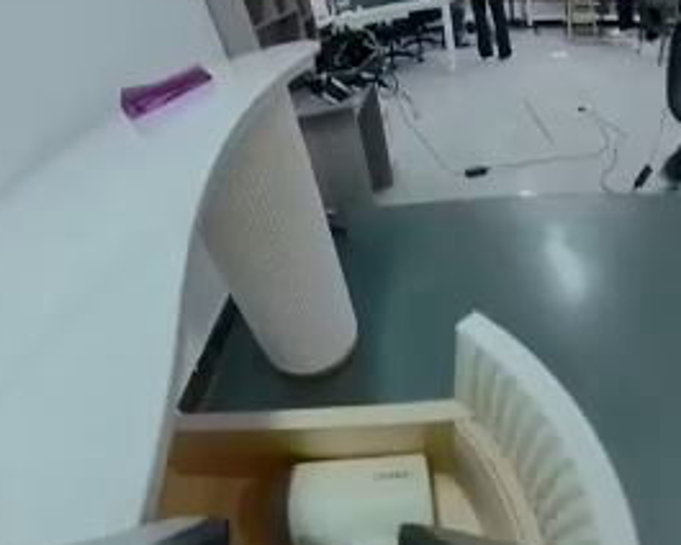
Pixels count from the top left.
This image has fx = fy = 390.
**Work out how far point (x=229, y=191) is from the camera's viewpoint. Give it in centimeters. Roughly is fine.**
70

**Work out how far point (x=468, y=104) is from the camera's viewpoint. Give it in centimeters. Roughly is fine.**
318

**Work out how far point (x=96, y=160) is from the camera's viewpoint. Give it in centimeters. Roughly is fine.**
47

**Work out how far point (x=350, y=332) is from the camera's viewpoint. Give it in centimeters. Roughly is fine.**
107

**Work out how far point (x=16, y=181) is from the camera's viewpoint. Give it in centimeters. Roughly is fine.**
61

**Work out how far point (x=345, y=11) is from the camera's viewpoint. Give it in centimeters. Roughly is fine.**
383

